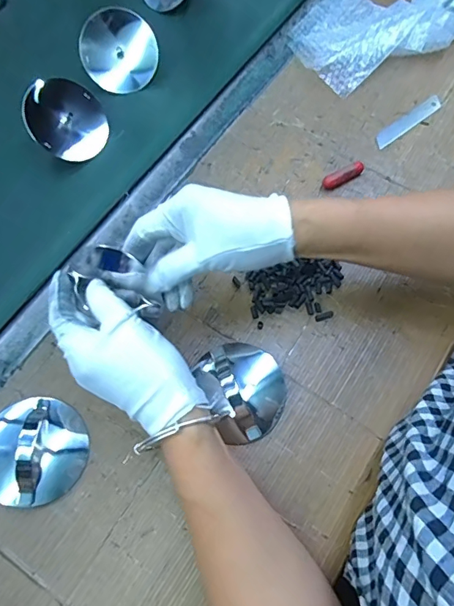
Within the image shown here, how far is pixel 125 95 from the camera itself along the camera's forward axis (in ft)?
1.714

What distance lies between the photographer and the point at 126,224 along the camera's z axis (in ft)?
1.482

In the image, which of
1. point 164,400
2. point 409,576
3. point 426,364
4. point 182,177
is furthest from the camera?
point 182,177

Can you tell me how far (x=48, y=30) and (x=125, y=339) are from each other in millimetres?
474

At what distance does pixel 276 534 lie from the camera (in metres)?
0.311

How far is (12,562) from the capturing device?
341 millimetres

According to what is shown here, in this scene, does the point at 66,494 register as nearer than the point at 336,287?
Yes

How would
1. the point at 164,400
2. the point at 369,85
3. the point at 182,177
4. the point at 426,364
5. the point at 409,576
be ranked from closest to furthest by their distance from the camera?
the point at 409,576 < the point at 164,400 < the point at 426,364 < the point at 182,177 < the point at 369,85

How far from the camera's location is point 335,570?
345 millimetres

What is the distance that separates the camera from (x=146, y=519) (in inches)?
14.01

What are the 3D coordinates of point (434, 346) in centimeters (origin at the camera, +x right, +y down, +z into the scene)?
(18.9, 4.0, 40.7)

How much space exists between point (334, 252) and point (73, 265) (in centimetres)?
21.3

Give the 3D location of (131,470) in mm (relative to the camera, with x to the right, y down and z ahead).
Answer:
(-79, 138, 368)

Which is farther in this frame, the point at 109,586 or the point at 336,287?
the point at 336,287

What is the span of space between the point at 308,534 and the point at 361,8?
60.7 centimetres

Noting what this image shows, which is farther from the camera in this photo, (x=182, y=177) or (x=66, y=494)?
(x=182, y=177)

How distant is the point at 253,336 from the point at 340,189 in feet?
0.618

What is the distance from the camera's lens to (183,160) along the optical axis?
0.485 metres

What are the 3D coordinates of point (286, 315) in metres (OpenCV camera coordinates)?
(0.056, 0.012, 0.419)

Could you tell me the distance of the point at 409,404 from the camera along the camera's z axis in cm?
38.7

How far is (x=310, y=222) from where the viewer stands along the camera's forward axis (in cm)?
32.8

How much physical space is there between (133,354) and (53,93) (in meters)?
0.317

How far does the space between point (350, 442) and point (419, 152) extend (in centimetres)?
32.4
